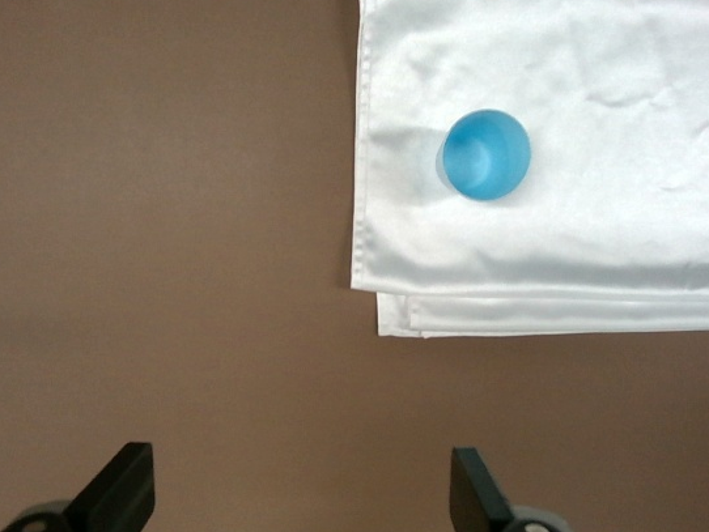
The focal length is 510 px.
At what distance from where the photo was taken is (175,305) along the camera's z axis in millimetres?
522

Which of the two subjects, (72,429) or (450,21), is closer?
(450,21)

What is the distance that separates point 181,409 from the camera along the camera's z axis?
0.535 meters

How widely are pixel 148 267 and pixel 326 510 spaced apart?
0.328m

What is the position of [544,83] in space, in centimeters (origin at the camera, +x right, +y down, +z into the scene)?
(18.5, -17.8, 50.2)

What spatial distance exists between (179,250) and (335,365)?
0.201m

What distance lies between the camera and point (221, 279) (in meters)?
0.520

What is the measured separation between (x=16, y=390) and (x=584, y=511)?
0.637 metres

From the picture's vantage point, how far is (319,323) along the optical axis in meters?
0.528

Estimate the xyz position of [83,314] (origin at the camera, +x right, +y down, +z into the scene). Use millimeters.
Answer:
(-286, 51, 520)

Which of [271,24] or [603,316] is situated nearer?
[271,24]

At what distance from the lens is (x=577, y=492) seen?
0.558 m

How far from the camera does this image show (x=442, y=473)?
0.552 metres

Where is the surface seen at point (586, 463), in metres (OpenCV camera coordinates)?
(0.253, 0.216, 0.554)

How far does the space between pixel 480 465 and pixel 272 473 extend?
463mm

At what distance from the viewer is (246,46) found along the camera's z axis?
1.618 ft

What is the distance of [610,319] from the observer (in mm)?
527

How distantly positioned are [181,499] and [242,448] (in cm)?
9.4

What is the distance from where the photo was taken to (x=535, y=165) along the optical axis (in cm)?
51.1

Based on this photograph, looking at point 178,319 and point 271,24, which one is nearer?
point 271,24

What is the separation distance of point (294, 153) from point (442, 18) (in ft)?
0.619
